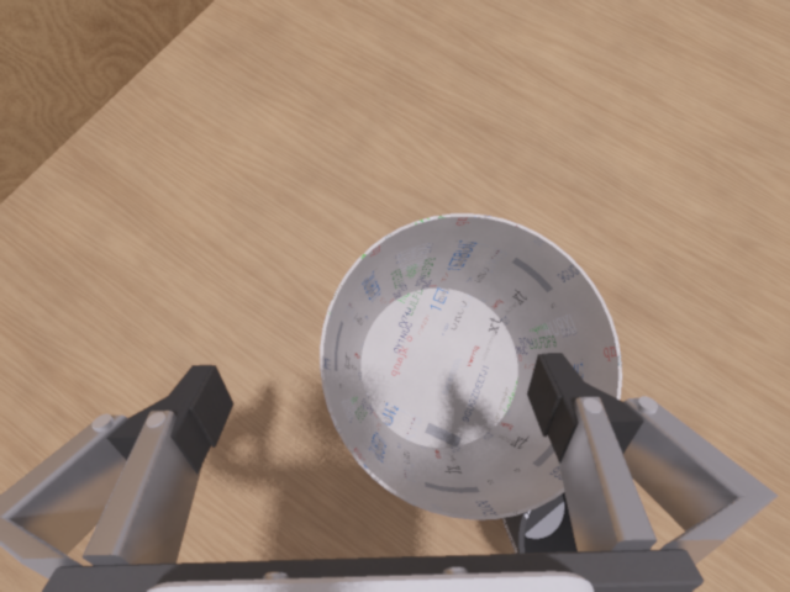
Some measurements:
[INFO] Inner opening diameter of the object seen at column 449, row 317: 13 centimetres
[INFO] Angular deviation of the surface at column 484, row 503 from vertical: 1°
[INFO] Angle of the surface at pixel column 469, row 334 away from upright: 90°
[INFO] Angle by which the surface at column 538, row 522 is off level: 0°
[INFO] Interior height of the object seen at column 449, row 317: 10 centimetres
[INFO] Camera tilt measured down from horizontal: 76°
